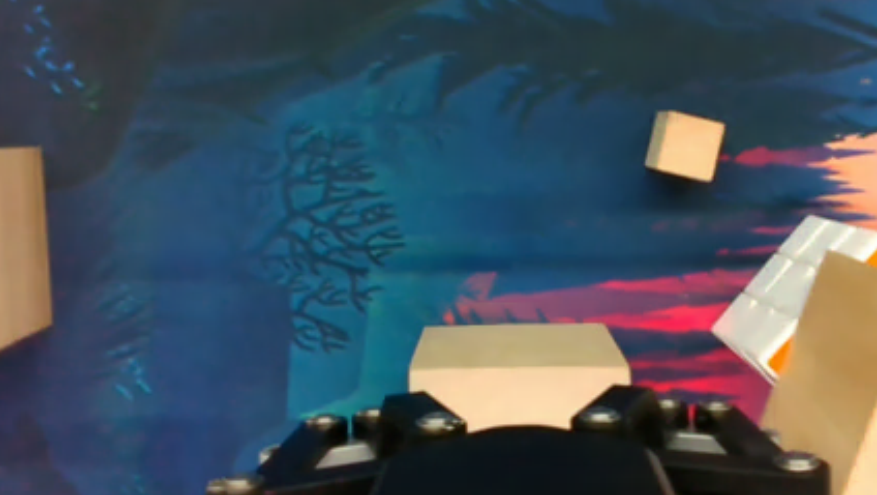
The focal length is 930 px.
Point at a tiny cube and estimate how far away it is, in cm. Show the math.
Location: (685, 137)
Opposite edges: (652, 138), (719, 153)
Apparent size = √((719 - 652)² + (153 - 138)²) = 69 px
Actual size ≈ 2.3 cm
Distance from the camera = focal length · actual size / apparent size = 930 · 2.3 / 69 = 31.0 cm
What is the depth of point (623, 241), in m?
0.336
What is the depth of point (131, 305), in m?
0.325
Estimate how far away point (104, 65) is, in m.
0.321
